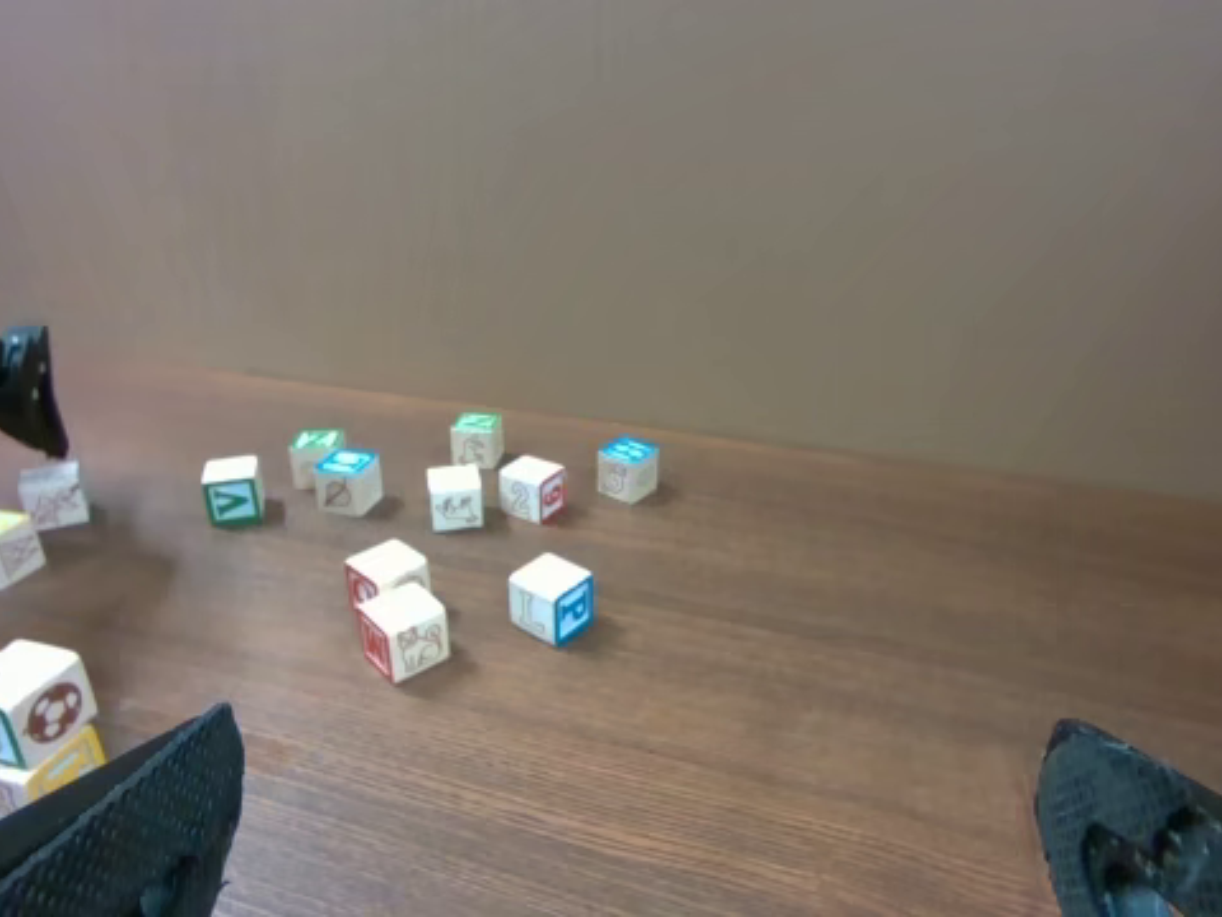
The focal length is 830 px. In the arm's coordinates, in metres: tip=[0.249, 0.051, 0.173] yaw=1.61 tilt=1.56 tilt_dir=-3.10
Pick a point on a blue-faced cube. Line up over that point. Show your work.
Blue-faced cube: at (551, 584)
Where the gripper would land: below the image
Error right in the image ≈ -0.039 m
Error up in the image ≈ 0.264 m
Image right, in the arm's axes = (cos(yaw), sin(yaw)) = (cos(1.61), sin(1.61)) = (-0.039, 0.999)
Image up, in the arm's axes = (-sin(yaw), cos(yaw)) = (-0.999, -0.039)
Move = error right × image right + error up × image up = -0.039 × (-0.039, 0.999) + 0.264 × (-0.999, -0.039) = (-0.262, -0.049) m
New position = tip + move = (0.249, 0.051) + (-0.262, -0.049) = (-0.013, 0.002) m
Length of the move = √((-0.262)² + (-0.049)²) = 0.267 m
Lined up already (within 0.02 m)? 0.267 ≥ 0.02, so no
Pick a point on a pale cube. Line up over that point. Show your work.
Pale cube: at (19, 701)
Where the gripper would land: below the image
Error right in the image ≈ -0.208 m
Error up in the image ≈ 0.143 m
Image right, in the arm's axes = (cos(yaw), sin(yaw)) = (cos(1.61), sin(1.61)) = (-0.039, 0.999)
Image up, in the arm's axes = (-sin(yaw), cos(yaw)) = (-0.999, -0.039)
Move = error right × image right + error up × image up = -0.208 × (-0.039, 0.999) + 0.143 × (-0.999, -0.039) = (-0.135, -0.213) m
New position = tip + move = (0.249, 0.051) + (-0.135, -0.213) = (0.114, -0.162) m
Length of the move = √((-0.135)² + (-0.213)²) = 0.252 m
Lined up already (within 0.02 m)? 0.252 ≥ 0.02, so no
